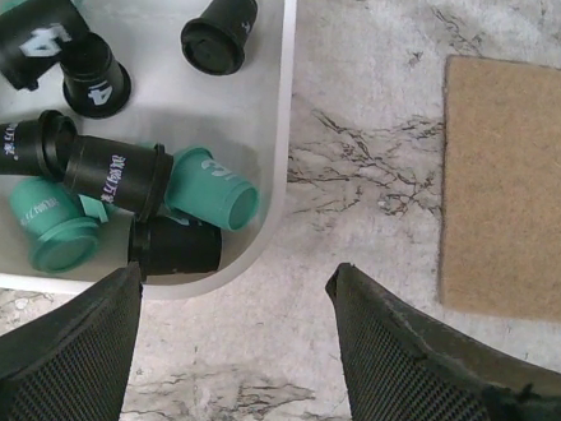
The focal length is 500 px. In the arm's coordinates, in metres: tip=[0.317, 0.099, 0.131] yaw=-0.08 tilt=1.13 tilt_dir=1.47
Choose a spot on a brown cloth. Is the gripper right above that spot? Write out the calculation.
Brown cloth: pixel (532, 249)
Spot straight below the gripper: (226, 311)
Gap right in the image ≈ 0.167 m
Gap up in the image ≈ 0.033 m
Image right, in the arm's axes = (cos(yaw), sin(yaw)) = (cos(-0.08), sin(-0.08)) = (0.997, -0.080)
Image up, in the arm's axes = (-sin(yaw), cos(yaw)) = (0.080, 0.997)
Move = gap right × image right + gap up × image up = 0.167 × (0.997, -0.080) + 0.033 × (0.080, 0.997) = (0.169, 0.020) m
New position = tip + move = (0.317, 0.099) + (0.169, 0.020) = (0.486, 0.119) m
Length of the move = √(0.169² + 0.020²) = 0.170 m
Lined up (within 0.02 m)? 0.170 ≥ 0.02, so no
